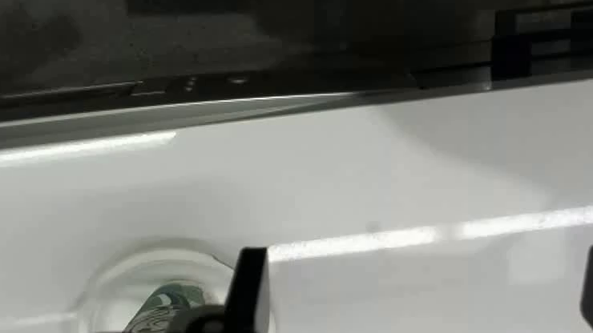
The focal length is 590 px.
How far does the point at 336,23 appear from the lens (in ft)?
3.696

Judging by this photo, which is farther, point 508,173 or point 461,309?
point 461,309

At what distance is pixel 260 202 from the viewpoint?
426mm

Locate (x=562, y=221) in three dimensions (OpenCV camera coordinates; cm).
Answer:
(19.9, 4.1, 43.2)

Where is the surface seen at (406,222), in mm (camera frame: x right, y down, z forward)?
(82, 42, 432)

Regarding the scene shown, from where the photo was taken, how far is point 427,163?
418 mm

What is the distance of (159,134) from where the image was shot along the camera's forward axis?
0.409 meters

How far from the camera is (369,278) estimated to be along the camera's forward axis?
445mm

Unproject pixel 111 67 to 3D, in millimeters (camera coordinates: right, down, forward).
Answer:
(-350, -187, 1143)

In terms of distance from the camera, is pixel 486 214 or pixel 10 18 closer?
pixel 486 214

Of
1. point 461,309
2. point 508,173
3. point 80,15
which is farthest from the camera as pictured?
point 80,15

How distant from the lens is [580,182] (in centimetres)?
42.3

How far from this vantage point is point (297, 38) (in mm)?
1134

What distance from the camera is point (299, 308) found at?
0.452 metres

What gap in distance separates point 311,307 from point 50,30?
2.933ft

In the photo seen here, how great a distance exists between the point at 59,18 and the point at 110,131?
0.806 metres

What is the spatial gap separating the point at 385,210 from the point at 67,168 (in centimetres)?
22.7

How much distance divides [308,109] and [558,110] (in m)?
0.174

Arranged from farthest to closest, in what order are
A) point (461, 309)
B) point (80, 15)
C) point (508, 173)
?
point (80, 15), point (461, 309), point (508, 173)

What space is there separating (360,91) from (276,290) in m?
0.163

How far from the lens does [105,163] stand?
16.40 inches

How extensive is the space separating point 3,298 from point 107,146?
149 mm
